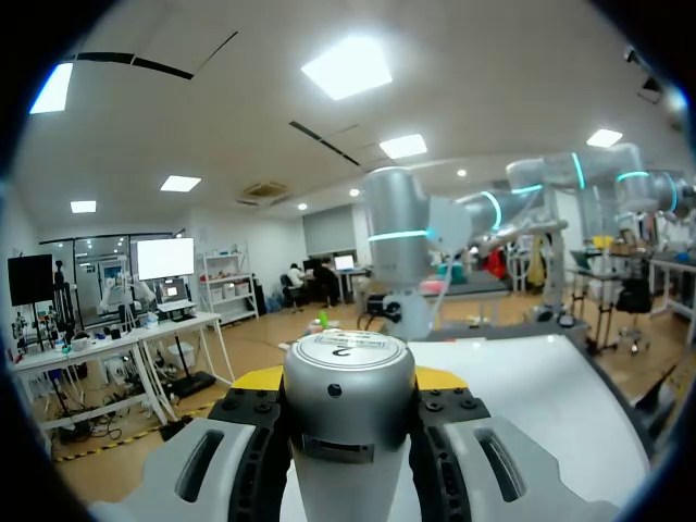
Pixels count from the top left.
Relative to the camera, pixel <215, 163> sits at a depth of 8.4 ft.
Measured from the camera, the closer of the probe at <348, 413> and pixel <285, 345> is the probe at <348, 413>.
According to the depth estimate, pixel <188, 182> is 9.0 ft from the camera.
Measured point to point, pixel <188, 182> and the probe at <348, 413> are 13.1 ft apart.
